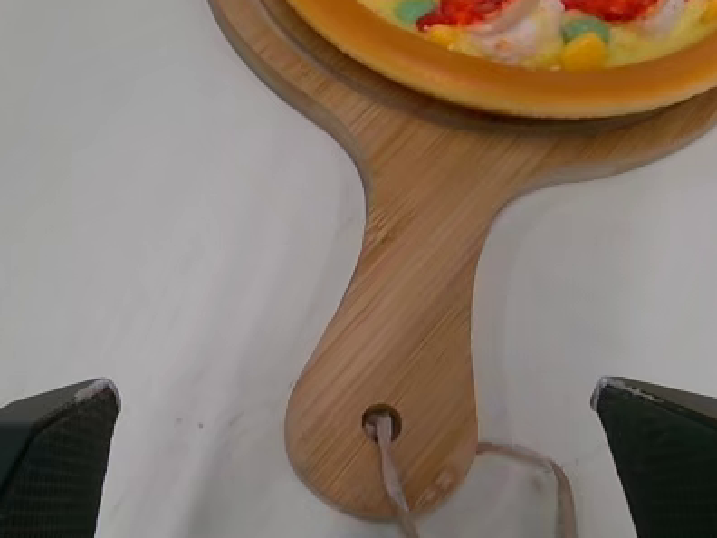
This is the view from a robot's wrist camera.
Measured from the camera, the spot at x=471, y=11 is 0.192 m away.
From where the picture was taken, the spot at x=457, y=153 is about 0.183 m away.
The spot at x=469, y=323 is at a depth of 0.163 m.
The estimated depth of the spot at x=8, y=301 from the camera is 0.167 m.
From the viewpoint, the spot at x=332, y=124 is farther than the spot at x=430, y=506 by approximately 0.040 m.
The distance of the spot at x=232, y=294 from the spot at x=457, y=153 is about 0.066 m.
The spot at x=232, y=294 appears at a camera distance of 0.172 m.
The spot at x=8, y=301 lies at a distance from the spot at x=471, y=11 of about 0.138 m.
